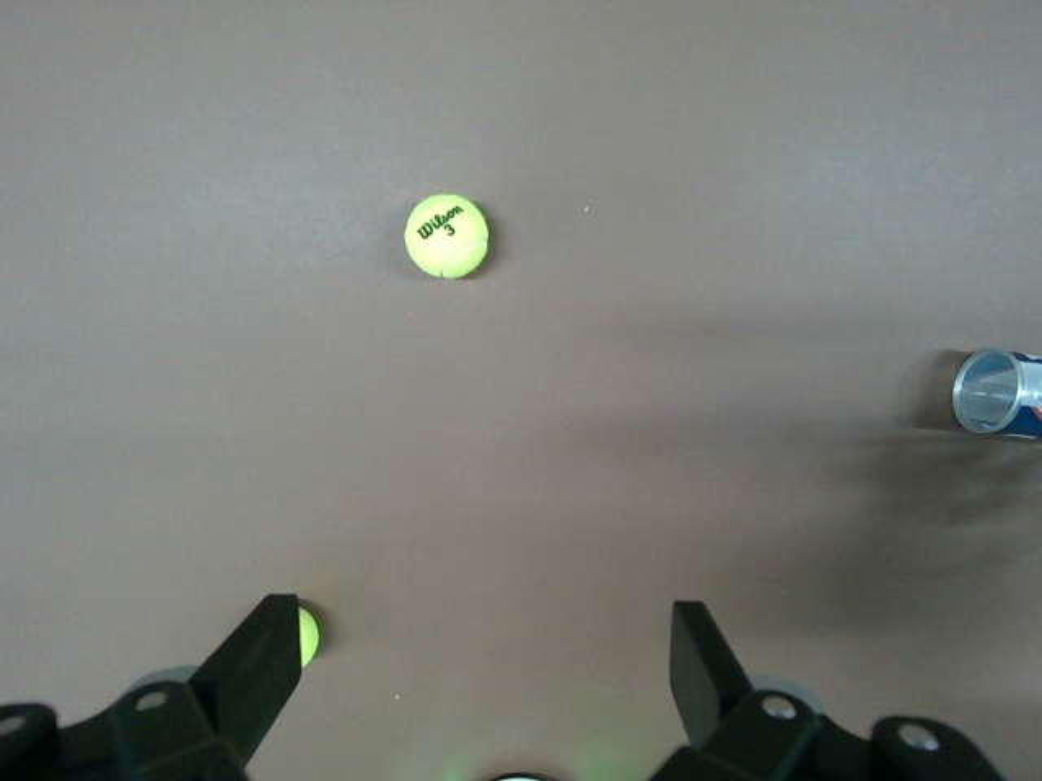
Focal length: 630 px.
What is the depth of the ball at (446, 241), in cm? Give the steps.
Real size ~ 6.6 cm
Edge pixels: (446, 194), (446, 277)
Size in pixels = 277 - 194 = 83 px
Depth = focal length * real size / size in pixels = 630 * 6.6 / 83 = 50.1 cm
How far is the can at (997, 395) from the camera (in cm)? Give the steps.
Real size ~ 7.4 cm
Edge pixels: (997, 350), (997, 433)
Size in pixels = 433 - 350 = 83 px
Depth = focal length * real size / size in pixels = 630 * 7.4 / 83 = 56.2 cm
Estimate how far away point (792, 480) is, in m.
0.610
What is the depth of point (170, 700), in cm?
10.6
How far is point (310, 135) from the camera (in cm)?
54.3
